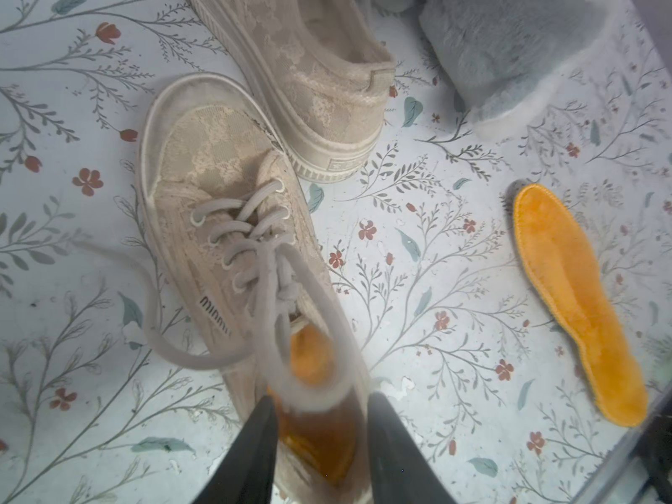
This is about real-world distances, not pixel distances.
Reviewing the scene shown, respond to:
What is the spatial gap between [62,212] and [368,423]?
21.1 cm

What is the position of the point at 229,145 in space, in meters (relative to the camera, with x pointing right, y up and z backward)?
(-0.065, 0.061, -0.171)

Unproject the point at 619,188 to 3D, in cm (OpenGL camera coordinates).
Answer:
(31.9, 6.7, -32.4)

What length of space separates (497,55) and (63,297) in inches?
13.21

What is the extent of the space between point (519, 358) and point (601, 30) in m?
0.234

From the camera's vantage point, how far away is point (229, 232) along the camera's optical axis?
0.482ft

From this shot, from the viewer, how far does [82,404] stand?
160mm

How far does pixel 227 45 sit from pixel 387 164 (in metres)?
0.147

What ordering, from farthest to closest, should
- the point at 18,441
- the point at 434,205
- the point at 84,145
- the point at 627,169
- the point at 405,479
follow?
1. the point at 627,169
2. the point at 434,205
3. the point at 84,145
4. the point at 18,441
5. the point at 405,479

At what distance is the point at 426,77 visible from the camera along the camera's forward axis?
0.875 ft

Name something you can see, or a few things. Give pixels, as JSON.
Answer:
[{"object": "orange insole", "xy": [311, 354]}]

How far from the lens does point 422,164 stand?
0.823 feet

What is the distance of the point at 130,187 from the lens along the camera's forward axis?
18.3 cm

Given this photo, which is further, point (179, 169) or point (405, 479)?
point (179, 169)

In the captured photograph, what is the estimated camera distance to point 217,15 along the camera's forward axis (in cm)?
18.8

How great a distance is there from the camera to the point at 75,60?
18.5 cm

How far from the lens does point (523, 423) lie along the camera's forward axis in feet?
0.788

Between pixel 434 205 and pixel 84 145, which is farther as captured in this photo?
pixel 434 205
